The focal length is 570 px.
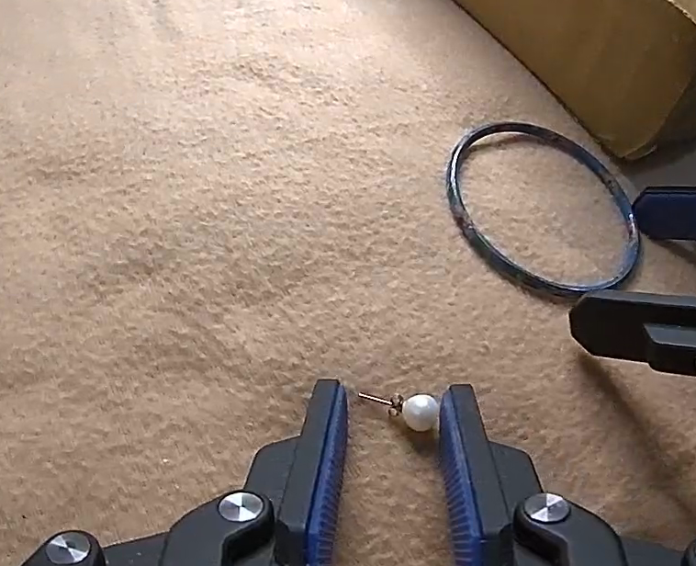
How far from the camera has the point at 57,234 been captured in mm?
140

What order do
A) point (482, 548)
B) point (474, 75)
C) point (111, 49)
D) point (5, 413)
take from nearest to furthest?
point (482, 548)
point (5, 413)
point (111, 49)
point (474, 75)

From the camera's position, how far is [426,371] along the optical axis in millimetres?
136

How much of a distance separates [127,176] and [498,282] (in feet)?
0.36

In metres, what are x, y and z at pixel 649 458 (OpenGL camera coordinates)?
(0.079, -0.048, -0.130)

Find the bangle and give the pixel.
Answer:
[544, 208]

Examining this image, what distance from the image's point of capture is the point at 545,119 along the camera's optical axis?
19.9cm

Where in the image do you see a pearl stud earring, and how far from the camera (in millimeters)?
(420, 413), 125 millimeters

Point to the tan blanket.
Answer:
(20, 229)

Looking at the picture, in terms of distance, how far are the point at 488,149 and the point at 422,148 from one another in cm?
2.4

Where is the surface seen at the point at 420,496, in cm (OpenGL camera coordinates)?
(1.6, -4.8, -11.9)

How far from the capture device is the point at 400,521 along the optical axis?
0.12 meters

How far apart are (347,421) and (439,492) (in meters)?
0.03

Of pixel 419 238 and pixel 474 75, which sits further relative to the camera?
pixel 474 75

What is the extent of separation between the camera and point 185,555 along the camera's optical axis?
0.07m

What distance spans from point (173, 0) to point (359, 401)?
7.18 inches

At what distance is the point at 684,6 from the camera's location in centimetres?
27.0

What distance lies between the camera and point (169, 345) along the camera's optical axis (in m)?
0.13

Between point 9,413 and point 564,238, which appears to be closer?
point 9,413

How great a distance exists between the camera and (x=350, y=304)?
5.62 inches
